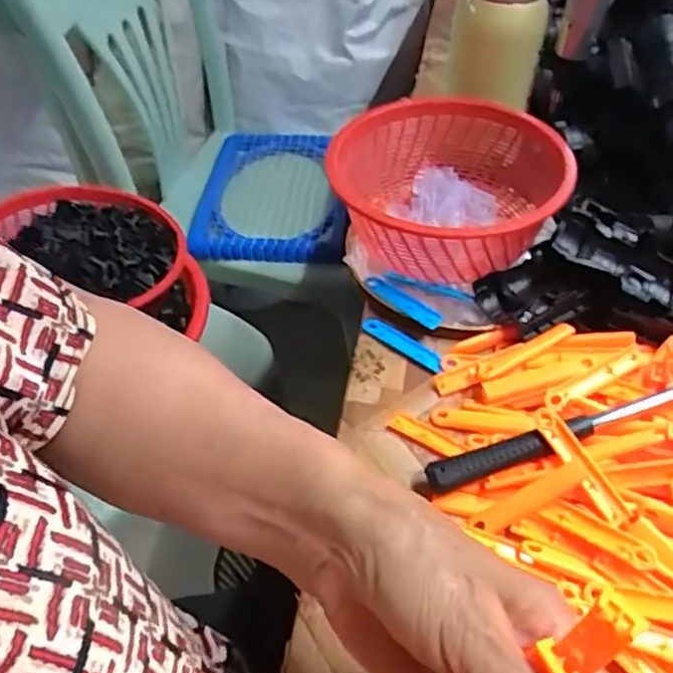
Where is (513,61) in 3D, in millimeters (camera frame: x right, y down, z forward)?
(161, -250, 577)

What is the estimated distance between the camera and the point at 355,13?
1055 millimetres

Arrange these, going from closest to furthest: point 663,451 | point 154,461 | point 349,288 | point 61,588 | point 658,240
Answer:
1. point 61,588
2. point 154,461
3. point 663,451
4. point 658,240
5. point 349,288

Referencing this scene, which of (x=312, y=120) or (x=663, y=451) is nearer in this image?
(x=663, y=451)

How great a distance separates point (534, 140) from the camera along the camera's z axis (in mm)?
530

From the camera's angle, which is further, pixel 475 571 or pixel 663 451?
pixel 663 451

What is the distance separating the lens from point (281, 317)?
3.325 feet

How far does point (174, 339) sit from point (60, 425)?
70mm

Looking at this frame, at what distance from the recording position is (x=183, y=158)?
1.19 meters

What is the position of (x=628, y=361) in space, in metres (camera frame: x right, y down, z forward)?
(0.195, 0.017, 0.413)

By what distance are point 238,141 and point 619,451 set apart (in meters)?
0.97

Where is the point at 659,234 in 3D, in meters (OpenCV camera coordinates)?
(0.235, -0.074, 0.450)

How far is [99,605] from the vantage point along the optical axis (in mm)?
226

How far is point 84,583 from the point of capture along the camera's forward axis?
0.22 m

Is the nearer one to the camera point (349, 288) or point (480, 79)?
point (480, 79)

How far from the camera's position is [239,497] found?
28.7 cm

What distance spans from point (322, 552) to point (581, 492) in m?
0.17

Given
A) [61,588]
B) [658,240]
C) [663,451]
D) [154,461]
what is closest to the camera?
[61,588]

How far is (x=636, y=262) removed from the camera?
458mm

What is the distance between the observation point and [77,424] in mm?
319

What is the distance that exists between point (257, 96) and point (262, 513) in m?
1.06

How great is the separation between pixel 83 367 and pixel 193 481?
3.25 inches

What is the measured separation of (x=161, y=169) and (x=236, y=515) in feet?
3.12
